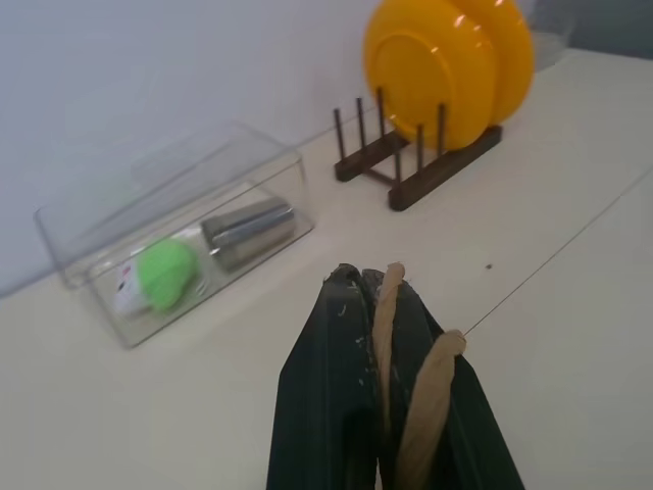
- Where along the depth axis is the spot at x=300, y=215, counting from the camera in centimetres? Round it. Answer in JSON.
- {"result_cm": 47}
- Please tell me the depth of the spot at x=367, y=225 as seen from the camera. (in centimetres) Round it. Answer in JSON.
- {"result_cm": 46}
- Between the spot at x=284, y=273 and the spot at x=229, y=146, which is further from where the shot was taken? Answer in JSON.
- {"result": "spot at x=229, y=146"}
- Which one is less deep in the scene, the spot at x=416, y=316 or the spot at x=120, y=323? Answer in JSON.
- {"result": "spot at x=416, y=316"}
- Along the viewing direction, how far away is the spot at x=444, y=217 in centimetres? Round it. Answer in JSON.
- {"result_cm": 45}
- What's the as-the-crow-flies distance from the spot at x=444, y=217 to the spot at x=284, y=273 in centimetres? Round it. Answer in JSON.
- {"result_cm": 19}
